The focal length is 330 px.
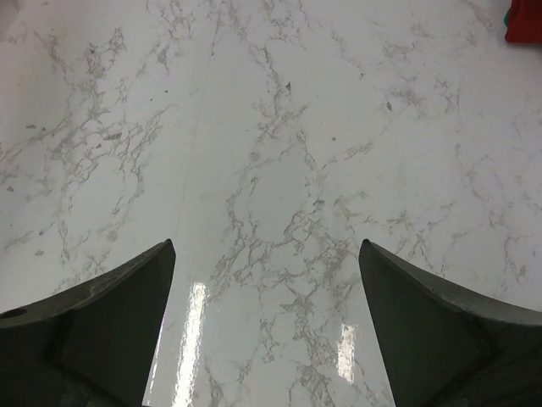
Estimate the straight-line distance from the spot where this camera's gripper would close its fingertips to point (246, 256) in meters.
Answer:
0.221

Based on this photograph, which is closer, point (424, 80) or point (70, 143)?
point (424, 80)

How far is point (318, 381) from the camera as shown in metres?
0.320

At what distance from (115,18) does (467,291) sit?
58.9 centimetres

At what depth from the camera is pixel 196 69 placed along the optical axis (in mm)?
452

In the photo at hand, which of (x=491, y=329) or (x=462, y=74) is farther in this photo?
(x=462, y=74)

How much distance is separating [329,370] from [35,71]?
566 mm

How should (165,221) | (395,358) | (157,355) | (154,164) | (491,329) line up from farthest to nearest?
(154,164) → (165,221) → (157,355) → (395,358) → (491,329)

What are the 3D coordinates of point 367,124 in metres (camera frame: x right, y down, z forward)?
(0.119, -0.096, 0.398)

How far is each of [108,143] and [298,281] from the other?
0.300 m

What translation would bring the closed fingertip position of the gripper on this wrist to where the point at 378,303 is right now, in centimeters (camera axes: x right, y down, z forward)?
(4.4, 1.7, -2.4)

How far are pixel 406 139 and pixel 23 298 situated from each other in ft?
1.584

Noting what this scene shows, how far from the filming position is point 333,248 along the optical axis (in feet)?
1.174

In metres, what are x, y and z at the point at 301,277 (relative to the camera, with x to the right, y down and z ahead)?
(0.034, 0.078, 0.352)

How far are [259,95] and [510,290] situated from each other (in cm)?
35.4

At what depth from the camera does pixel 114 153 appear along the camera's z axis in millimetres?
425

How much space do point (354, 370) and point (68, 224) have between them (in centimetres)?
36.6

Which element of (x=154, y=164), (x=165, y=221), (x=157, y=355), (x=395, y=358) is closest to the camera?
(x=395, y=358)

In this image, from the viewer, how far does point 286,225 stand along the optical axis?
0.371 m

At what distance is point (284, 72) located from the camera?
434 mm

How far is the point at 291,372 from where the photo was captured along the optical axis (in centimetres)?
32.5

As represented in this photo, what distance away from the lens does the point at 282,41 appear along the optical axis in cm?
45.0

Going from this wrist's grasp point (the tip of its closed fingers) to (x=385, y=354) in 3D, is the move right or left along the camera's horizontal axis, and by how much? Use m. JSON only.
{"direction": "right", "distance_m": 0.044}

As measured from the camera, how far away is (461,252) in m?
0.341

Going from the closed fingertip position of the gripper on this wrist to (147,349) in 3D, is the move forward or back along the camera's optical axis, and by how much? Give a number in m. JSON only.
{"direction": "back", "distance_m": 0.030}

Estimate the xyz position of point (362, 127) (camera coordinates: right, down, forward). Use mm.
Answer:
(112, -92, 397)

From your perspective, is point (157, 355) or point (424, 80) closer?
point (157, 355)
